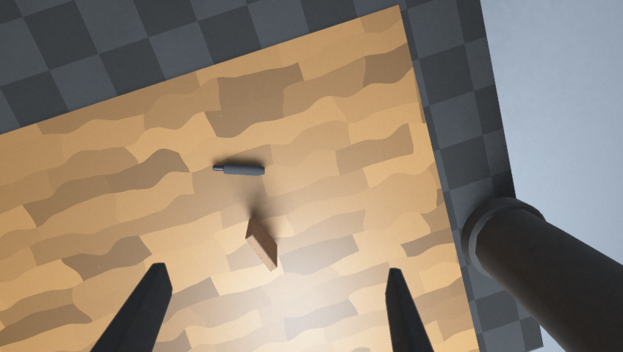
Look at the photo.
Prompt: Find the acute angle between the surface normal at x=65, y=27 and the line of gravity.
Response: 0°

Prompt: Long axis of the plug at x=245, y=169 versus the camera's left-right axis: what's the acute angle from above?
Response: 5°

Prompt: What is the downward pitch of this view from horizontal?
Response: 75°

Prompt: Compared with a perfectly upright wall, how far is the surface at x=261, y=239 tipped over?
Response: 1°

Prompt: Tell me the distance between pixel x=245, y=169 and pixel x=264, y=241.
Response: 7.2 centimeters

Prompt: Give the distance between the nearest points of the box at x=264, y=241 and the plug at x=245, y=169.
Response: 4.3 centimeters

